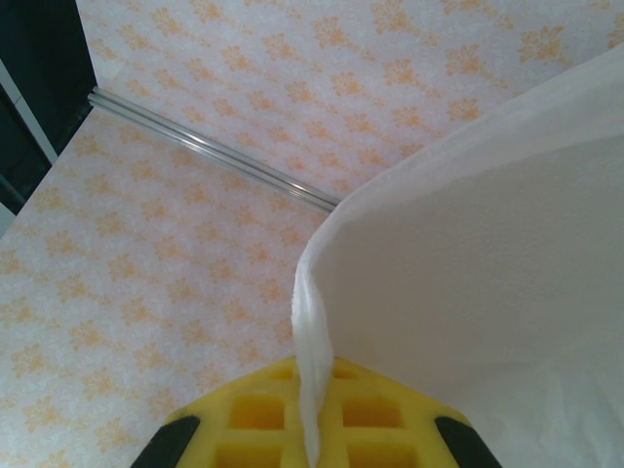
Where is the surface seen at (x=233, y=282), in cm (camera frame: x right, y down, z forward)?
(-18.3, 11.4, 84.5)

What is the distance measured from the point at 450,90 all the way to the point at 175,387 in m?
0.731

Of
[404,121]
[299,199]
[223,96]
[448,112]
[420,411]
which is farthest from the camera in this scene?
[299,199]

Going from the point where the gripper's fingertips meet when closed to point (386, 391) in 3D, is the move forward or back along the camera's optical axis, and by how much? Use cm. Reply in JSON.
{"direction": "back", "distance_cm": 2.1}

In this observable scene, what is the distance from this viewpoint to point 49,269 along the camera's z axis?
72.9cm

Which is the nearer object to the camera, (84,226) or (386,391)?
(386,391)

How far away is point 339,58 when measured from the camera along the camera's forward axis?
59.2cm

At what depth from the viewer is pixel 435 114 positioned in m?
0.634

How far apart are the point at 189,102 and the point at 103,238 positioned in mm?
333

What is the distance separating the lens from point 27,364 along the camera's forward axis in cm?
67.5

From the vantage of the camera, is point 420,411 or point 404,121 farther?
point 404,121

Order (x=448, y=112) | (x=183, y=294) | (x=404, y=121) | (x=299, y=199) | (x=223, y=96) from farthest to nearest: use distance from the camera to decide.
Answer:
(x=299, y=199) > (x=183, y=294) > (x=223, y=96) > (x=404, y=121) > (x=448, y=112)

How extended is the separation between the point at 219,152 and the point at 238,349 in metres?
0.453

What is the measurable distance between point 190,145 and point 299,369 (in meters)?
0.889

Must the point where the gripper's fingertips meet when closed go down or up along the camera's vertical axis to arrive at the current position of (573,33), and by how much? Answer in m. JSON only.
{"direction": "up", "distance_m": 0.275}

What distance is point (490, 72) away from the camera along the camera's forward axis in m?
0.536

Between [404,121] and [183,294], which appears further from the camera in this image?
[183,294]

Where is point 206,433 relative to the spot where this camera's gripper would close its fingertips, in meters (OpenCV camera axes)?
(-0.017, -0.004, -0.035)

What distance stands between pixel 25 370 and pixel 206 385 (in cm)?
31.6

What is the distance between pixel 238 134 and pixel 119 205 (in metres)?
0.297

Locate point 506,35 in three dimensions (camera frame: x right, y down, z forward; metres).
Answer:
(0.244, -0.250, 0.483)

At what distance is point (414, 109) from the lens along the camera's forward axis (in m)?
0.638

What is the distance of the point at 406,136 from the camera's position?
0.702m

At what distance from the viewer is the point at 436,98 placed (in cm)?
60.5

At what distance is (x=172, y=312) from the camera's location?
78.4cm

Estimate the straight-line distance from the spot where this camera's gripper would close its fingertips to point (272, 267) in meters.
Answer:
0.801

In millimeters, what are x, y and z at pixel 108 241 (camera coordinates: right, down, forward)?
(-427, 22, 780)
